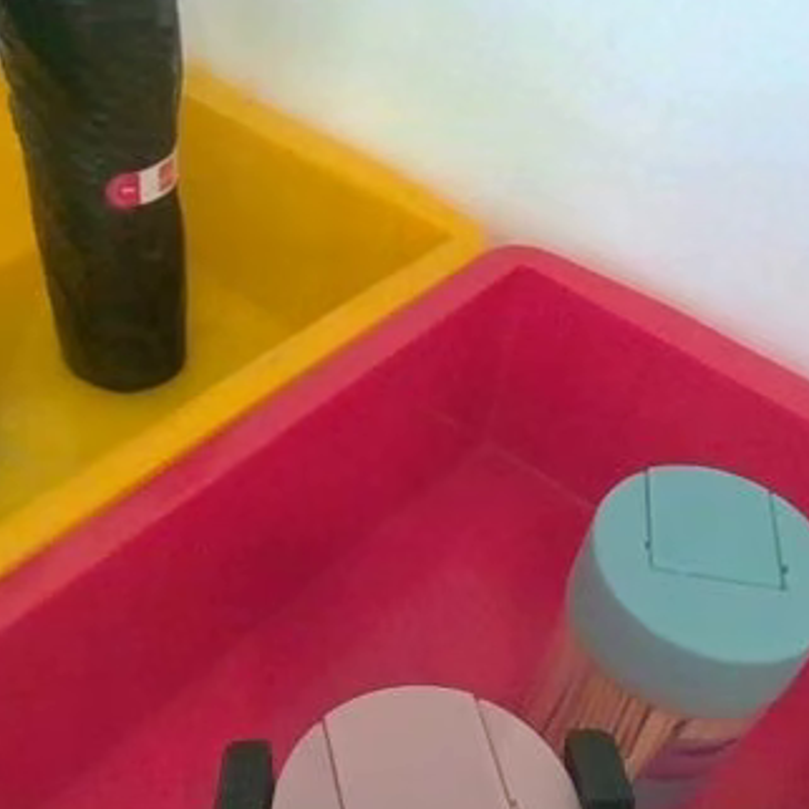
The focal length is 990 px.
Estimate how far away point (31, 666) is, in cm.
19.6
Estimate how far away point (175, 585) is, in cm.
21.9
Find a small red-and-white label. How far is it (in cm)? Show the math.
Pixel: (134, 190)
Endpoints: (107, 201), (176, 171)
Size in pixels = √((176 - 107)² + (201 - 171)²) = 75 px
Real size ≈ 2.1 cm
Depth = focal length × real size / size in pixels = 990 × 2.1 / 75 = 27.7 cm
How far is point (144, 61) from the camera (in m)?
0.240
